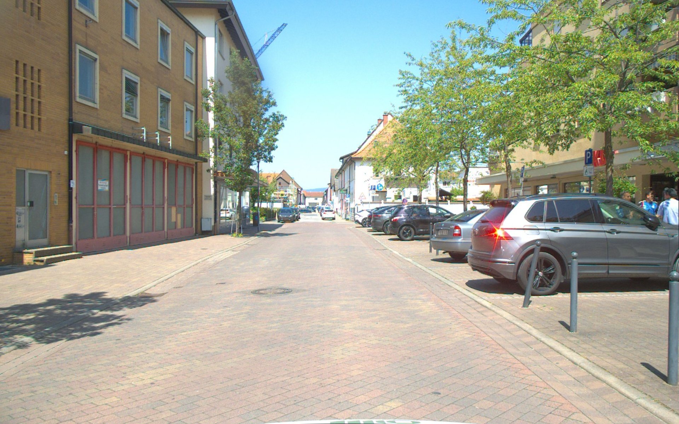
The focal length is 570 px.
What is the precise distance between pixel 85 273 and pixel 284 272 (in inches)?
185

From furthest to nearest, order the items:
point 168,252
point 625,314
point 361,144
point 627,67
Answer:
point 361,144
point 168,252
point 627,67
point 625,314

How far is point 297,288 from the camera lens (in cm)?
1121

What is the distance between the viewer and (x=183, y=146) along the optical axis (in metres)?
27.4

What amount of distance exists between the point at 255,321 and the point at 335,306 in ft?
5.07

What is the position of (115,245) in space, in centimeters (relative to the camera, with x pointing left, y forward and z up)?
(821, 2044, -127)

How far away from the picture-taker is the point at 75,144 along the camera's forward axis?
58.3 feet

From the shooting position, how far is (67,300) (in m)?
10.0

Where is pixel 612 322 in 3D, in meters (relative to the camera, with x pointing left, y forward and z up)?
(-3.40, 7.27, -1.39)

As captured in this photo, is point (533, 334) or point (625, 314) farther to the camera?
point (625, 314)

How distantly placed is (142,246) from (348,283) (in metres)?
13.6

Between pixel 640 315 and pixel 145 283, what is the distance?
9359 millimetres

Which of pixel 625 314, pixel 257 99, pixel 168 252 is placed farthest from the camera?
pixel 257 99

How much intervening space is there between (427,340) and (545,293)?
373cm

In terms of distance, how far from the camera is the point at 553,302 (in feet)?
28.9

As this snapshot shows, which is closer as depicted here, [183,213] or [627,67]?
[627,67]

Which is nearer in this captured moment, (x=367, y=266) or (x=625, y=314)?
(x=625, y=314)

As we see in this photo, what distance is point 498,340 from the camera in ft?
21.1

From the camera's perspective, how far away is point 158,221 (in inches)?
959

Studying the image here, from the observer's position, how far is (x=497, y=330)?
23.3ft

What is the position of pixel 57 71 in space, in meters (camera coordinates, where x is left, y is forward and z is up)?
(8.48, 16.83, 3.86)

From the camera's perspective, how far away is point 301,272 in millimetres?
13488

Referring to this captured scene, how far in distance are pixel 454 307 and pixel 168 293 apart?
5638 mm
